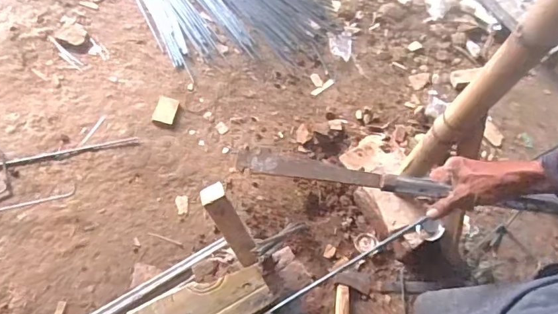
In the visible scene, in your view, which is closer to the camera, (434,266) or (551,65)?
(434,266)

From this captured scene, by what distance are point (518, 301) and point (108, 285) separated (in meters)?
1.180

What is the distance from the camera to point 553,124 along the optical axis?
1863mm

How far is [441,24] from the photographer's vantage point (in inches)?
77.19

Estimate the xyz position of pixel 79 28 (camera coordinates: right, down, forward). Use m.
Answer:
(-0.759, -0.489, 1.702)

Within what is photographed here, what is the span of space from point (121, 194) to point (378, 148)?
0.864 meters

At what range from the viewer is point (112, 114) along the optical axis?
1.537 meters

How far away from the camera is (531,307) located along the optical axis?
0.439 metres

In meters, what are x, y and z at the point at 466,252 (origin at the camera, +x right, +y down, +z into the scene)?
(0.635, 0.322, 1.512)

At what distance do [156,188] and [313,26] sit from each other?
905 millimetres

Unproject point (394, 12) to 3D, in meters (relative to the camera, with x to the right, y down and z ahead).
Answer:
(0.505, -0.633, 1.950)

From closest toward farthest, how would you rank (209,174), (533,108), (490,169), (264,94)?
(490,169)
(209,174)
(264,94)
(533,108)

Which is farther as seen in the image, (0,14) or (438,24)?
(438,24)

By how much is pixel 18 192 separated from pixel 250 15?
107.1 centimetres

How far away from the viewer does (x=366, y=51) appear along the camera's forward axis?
1815 mm

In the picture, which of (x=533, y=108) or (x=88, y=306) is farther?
(x=533, y=108)

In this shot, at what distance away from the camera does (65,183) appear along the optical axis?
1433 millimetres

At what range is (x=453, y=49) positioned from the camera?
1.905 m

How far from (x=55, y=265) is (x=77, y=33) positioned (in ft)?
2.831

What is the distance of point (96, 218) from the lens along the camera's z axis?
1410 mm

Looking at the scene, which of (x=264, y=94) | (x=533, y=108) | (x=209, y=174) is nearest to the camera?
(x=209, y=174)

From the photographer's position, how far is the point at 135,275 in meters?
1.346

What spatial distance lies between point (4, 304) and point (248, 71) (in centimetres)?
109.8
